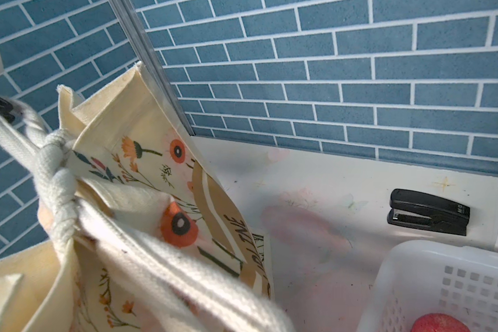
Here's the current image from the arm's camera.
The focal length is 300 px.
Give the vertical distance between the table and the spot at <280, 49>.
Roughly 0.193 meters.
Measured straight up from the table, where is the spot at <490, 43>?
Roughly 0.181 meters.
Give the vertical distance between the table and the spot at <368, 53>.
Roughly 0.178 meters.
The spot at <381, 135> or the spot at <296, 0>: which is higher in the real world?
The spot at <296, 0>.
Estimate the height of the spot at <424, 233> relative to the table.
Roughly 0.000 meters.
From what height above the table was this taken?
Roughly 0.353 meters.
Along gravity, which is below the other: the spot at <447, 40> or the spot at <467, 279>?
The spot at <467, 279>.
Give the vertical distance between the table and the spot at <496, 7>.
Roughly 0.221 meters.
